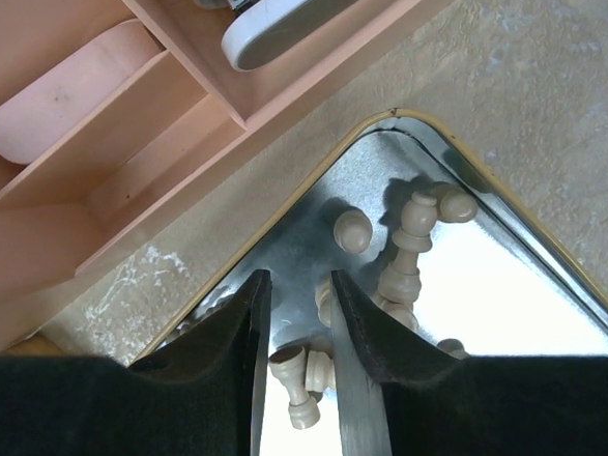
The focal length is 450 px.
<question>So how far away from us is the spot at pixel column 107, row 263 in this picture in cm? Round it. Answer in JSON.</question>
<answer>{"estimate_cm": 18}</answer>
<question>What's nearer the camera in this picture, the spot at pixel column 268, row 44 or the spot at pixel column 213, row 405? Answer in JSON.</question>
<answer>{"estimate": "spot at pixel column 213, row 405"}</answer>
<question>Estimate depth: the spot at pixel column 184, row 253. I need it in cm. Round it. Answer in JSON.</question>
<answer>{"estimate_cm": 20}</answer>
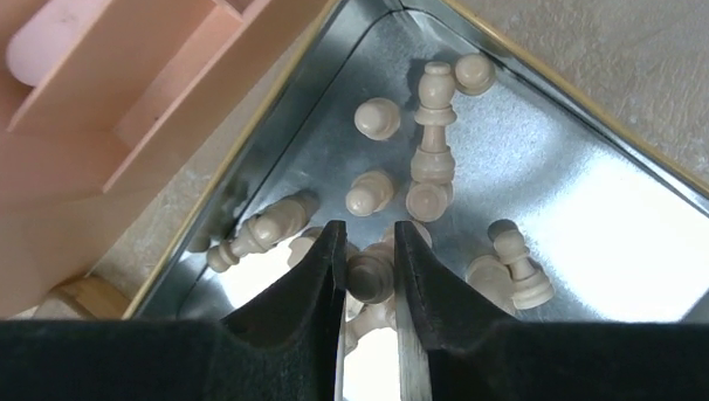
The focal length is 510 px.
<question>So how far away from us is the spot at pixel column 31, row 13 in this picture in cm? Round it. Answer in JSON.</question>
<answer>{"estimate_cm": 18}</answer>
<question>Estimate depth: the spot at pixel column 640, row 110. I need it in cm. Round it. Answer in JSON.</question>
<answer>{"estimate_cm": 18}</answer>
